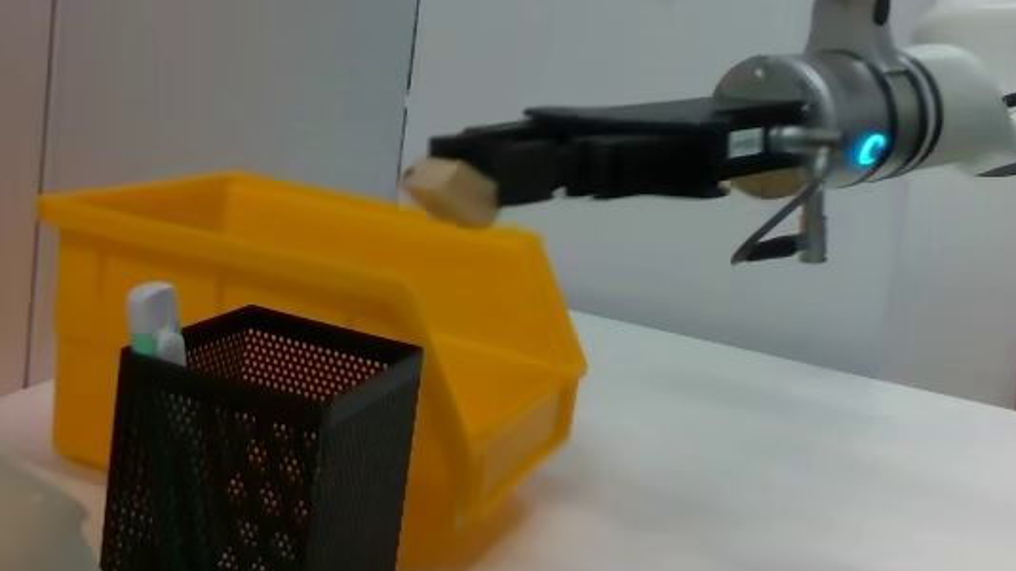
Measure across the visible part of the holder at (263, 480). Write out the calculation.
Physical size: about 9.6 cm
Edge pixels: (111, 441), (408, 476)
Size in the image = sqrt((408 - 111)^2 + (476 - 441)^2) = 299 px
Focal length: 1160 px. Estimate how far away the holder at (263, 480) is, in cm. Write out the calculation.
Depth = focal length * physical size / size in the image = 1160 * 9.6 / 299 = 37.2 cm
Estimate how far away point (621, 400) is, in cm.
70.6
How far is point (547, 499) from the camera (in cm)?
55.1
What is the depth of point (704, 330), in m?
0.898
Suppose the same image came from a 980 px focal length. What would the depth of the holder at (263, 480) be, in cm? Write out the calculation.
Depth = focal length * physical size / size in the image = 980 * 9.6 / 299 = 31.5 cm
